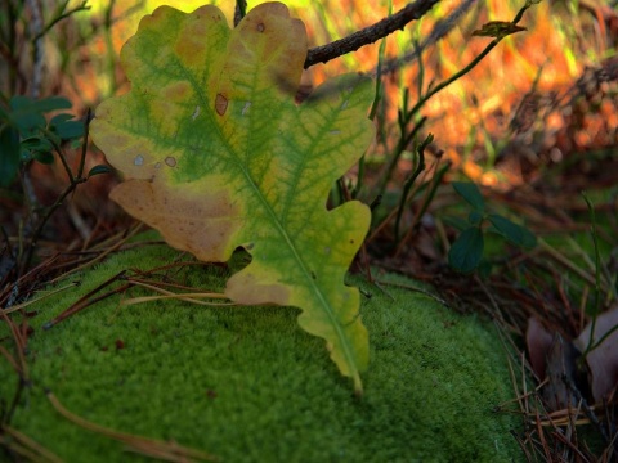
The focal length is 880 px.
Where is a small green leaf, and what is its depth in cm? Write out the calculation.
Location: (498, 28)
Edges: (473, 32), (524, 27)
Span in the image = sqrt((524 - 473)^2 + (32 - 27)^2) = 51 px
True span ≈ 1.5 cm
Distance from the camera = focal length * true span / span in the image = 880 * 1.5 / 51 = 25.9 cm
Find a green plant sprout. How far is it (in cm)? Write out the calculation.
Location: (475, 230)
Edges: (447, 221), (534, 236)
Span in the image = sqrt((534 - 447)^2 + (236 - 221)^2) = 88 px
True span ≈ 3.0 cm
Distance from the camera = focal length * true span / span in the image = 880 * 3.0 / 88 = 30.0 cm
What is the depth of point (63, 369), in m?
0.226
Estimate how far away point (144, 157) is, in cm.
24.7
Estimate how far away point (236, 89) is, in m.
0.250
